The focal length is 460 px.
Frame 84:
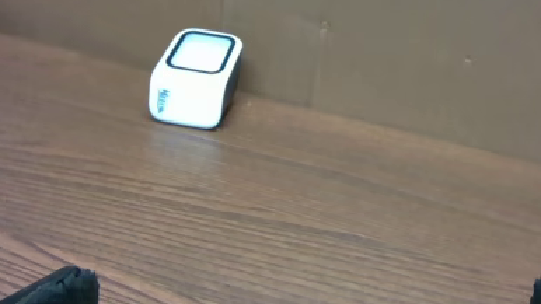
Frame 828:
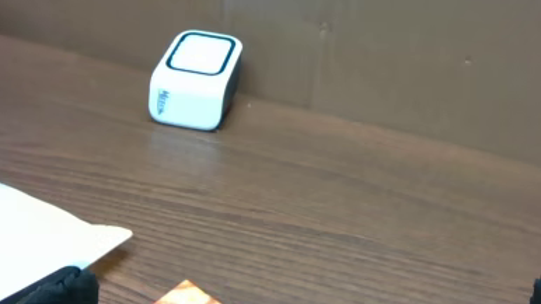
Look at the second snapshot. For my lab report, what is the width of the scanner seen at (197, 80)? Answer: ~9.7 cm
